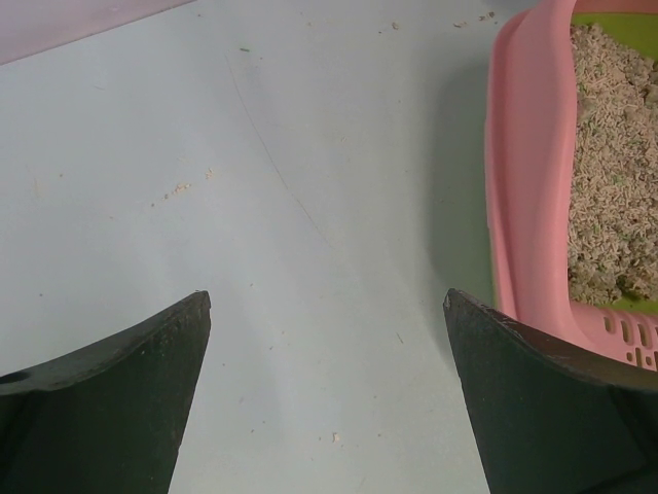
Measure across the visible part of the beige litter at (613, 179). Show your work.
Real size ≈ 25.7 cm
Edges: (613, 39), (613, 301)
Size in pixels = 301 - 39 = 262 px
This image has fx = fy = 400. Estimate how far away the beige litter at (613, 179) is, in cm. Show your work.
Distance from the camera = focal length × real size / size in pixels = 400 × 25.7 / 262 = 39.2 cm
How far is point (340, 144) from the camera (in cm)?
42.6
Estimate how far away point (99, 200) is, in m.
0.413
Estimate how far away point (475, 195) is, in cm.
40.6
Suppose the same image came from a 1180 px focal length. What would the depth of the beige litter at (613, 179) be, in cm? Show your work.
Distance from the camera = focal length × real size / size in pixels = 1180 × 25.7 / 262 = 115.7 cm
